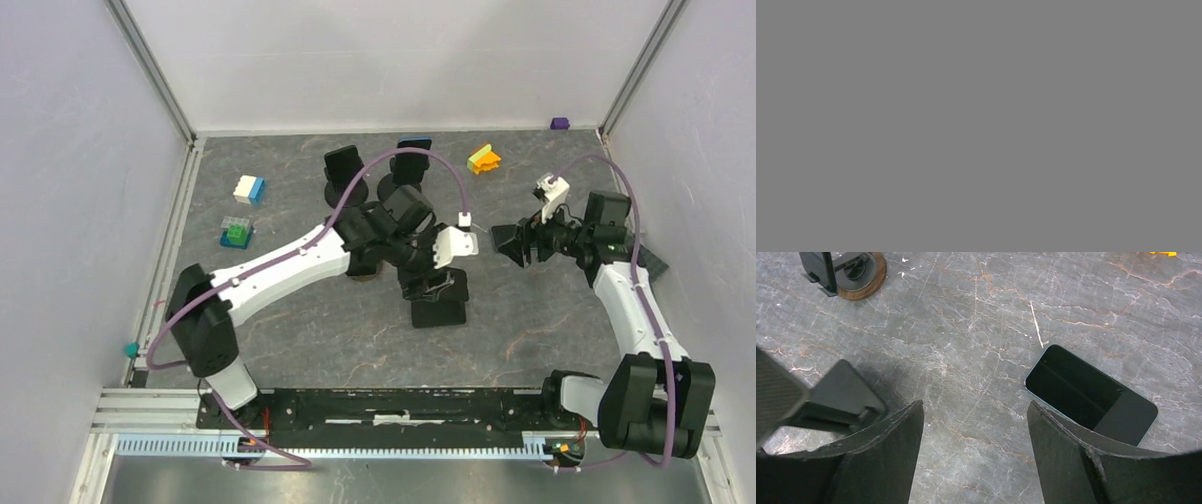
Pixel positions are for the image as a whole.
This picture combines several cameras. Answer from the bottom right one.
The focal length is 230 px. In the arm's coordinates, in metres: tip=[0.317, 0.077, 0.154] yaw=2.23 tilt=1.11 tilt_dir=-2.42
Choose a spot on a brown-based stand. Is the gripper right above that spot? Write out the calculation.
Brown-based stand: pixel (856, 270)
Where the gripper would land: (990, 415)
Error right in the picture ≈ -0.205 m
Error up in the picture ≈ 0.224 m
Picture right, in the arm's axes = (cos(yaw), sin(yaw)) = (cos(2.23), sin(2.23)) = (-0.612, 0.790)
Picture up, in the arm's axes = (-sin(yaw), cos(yaw)) = (-0.790, -0.612)
Move = error right * picture right + error up * picture up = -0.205 * (-0.612, 0.790) + 0.224 * (-0.790, -0.612) = (-0.052, -0.299) m
Target = tip + move = (0.317, 0.077) + (-0.052, -0.299) = (0.265, -0.222) m
Distance to move = sqrt((-0.052)^2 + (-0.299)^2) = 0.303 m
Lined up (within 0.02 m)? 0.303 >= 0.02, so no
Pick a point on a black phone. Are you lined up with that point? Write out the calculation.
Black phone: pixel (1090, 394)
Where the gripper would land: (990, 415)
Error right in the picture ≈ 0.120 m
Error up in the picture ≈ 0.023 m
Picture right, in the arm's axes = (cos(yaw), sin(yaw)) = (cos(2.23), sin(2.23)) = (-0.612, 0.790)
Picture up, in the arm's axes = (-sin(yaw), cos(yaw)) = (-0.790, -0.612)
Move = error right * picture right + error up * picture up = 0.120 * (-0.612, 0.790) + 0.023 * (-0.790, -0.612) = (-0.092, 0.081) m
Target = tip + move = (0.317, 0.077) + (-0.092, 0.081) = (0.225, 0.158) m
Distance to move = sqrt((-0.092)^2 + 0.081^2) = 0.123 m
Lined up (within 0.02 m)? 0.123 >= 0.02, so no
